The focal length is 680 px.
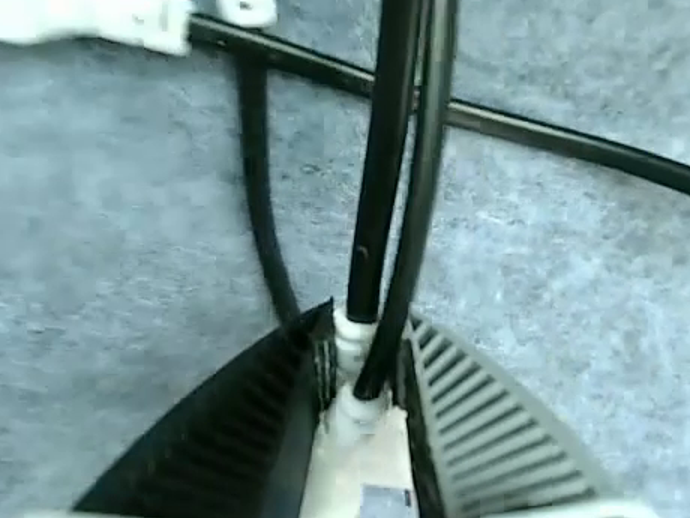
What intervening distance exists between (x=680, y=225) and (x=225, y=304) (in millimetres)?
101

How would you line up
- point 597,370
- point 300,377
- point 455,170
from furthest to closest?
point 597,370 → point 455,170 → point 300,377

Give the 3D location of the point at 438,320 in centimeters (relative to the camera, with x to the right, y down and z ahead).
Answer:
(2.2, 1.4, 15.7)

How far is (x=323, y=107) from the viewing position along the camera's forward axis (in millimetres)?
128

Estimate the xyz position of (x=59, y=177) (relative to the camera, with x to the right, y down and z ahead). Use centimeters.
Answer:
(-5.7, -1.6, 13.9)

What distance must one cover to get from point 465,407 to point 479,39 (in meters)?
0.064

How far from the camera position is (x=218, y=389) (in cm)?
10.7

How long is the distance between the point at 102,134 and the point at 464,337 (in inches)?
3.54

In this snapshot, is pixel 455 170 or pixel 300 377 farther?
pixel 455 170

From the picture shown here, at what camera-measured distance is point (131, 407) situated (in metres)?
0.175

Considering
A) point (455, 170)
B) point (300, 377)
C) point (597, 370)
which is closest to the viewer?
point (300, 377)

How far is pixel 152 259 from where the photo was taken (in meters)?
0.149

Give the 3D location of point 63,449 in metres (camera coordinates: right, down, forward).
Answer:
(-0.073, 0.050, 0.185)

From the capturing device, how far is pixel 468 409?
0.102 metres

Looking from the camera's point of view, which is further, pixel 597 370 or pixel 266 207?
pixel 597 370

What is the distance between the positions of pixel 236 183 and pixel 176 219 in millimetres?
16

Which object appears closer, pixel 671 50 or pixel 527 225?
pixel 671 50

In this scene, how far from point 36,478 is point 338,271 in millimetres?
107

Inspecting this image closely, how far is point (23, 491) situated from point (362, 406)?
0.118 metres

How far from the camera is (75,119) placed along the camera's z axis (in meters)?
0.131

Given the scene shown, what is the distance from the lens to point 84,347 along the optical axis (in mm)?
164

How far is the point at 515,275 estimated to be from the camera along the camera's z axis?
0.489ft

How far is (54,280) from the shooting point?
15.3 cm
